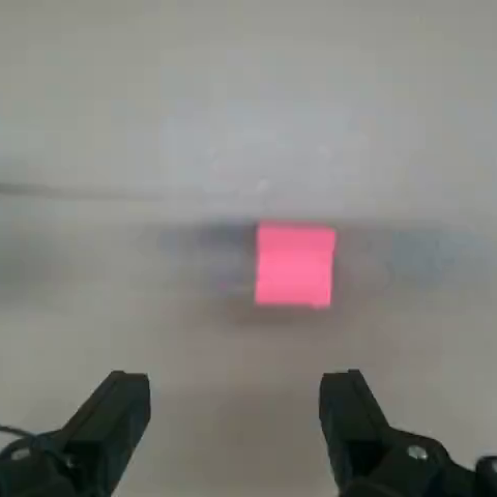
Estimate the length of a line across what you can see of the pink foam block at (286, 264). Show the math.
Real size: about 5.8 cm
Opposite edges: (257, 263), (331, 267)
Size in pixels = sqrt((331 - 257)^2 + (267 - 263)^2) = 74 px
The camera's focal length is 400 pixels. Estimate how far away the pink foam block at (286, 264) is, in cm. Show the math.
Distance = focal length * real size / size in pixels = 400 * 5.8 / 74 = 31.4 cm
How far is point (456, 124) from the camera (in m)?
0.410
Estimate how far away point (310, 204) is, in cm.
42.5
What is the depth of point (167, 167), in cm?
42.0
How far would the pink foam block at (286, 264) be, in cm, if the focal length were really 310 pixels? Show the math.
Distance = focal length * real size / size in pixels = 310 * 5.8 / 74 = 24.3 cm
